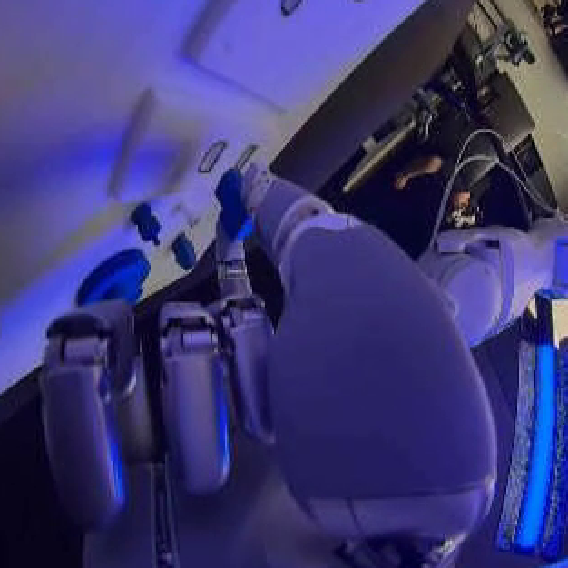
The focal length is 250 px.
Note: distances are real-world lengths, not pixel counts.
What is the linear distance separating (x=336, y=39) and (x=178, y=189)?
0.412ft

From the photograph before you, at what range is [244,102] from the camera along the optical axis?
0.123m

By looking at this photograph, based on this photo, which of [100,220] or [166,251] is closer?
[100,220]

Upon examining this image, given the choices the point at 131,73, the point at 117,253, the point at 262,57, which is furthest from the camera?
the point at 117,253

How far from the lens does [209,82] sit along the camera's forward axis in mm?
95

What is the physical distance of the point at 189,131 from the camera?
0.108m

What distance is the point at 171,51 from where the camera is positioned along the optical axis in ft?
0.231

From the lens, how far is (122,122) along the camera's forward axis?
0.255 feet

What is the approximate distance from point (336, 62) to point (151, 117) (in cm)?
13.5

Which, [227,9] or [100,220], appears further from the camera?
[100,220]

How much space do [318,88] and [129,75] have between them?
144mm

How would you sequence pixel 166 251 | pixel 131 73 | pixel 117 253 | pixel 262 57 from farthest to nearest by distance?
pixel 166 251, pixel 117 253, pixel 262 57, pixel 131 73

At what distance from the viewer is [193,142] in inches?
4.57

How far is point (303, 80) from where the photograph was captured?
0.466 ft

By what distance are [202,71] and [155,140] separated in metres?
0.032

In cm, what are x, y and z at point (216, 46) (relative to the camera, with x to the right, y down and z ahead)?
(-2.6, -7.4, 7.6)

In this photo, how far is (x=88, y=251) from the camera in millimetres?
119

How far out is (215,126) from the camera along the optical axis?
119 mm

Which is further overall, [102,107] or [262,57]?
[262,57]

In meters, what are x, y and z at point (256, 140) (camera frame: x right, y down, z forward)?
(-0.020, -0.084, 0.167)

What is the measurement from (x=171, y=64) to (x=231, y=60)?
1.03 inches

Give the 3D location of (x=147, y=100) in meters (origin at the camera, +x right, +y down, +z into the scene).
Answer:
(-0.055, -0.059, 0.079)

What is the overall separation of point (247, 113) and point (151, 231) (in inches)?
3.24
